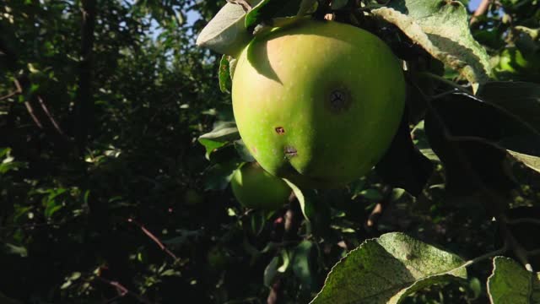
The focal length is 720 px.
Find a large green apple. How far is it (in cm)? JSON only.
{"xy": [318, 101], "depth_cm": 32.2}
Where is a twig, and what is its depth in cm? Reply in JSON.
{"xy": [481, 185], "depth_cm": 38.0}
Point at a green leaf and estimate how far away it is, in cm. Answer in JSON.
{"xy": [304, 263], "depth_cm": 64.4}
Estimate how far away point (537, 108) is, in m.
0.354
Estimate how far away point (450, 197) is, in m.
0.384
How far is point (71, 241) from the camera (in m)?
0.791
